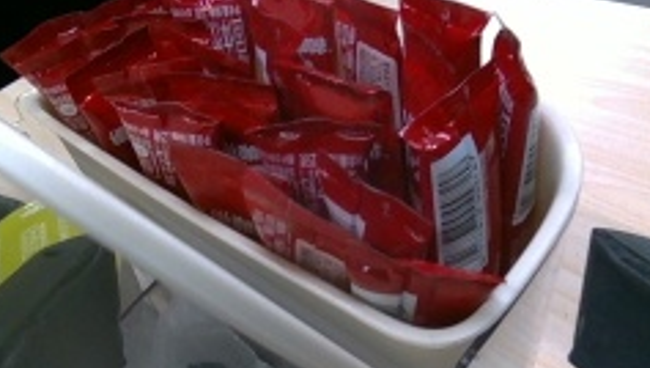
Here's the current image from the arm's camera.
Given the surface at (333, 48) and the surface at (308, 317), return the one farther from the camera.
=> surface at (333, 48)
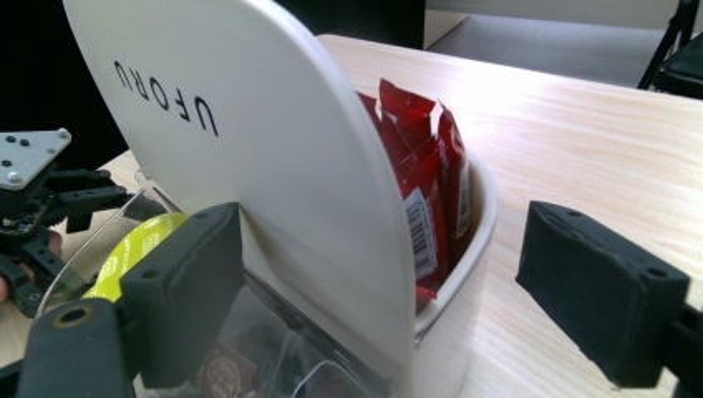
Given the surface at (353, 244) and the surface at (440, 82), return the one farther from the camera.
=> surface at (440, 82)
